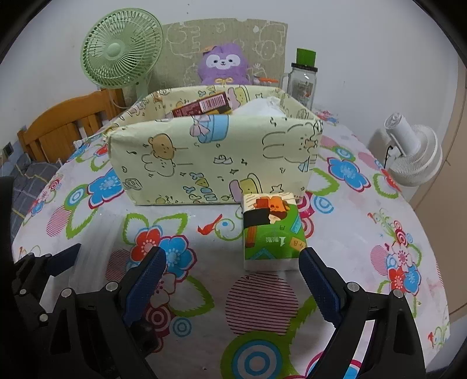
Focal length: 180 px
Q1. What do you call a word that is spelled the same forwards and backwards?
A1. A word that reads the same in both directions is called a palindrome.

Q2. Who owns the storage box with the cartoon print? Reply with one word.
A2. Unknown

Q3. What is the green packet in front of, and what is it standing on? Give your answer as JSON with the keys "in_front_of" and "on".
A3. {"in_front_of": "cartoon-printed box", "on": "flowery tablecloth"}

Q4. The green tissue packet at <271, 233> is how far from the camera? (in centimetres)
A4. 14.1 centimetres, roughly.

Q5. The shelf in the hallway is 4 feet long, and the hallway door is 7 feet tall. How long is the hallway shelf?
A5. The hallway shelf is 4 feet long.

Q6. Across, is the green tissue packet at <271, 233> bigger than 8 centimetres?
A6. No.

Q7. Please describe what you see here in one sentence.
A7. A black gripper reaches over a table with a flowery cloth, where a green packet stands in front of a filled, cartoon-printed box, with a green fan and a bottle behind it.

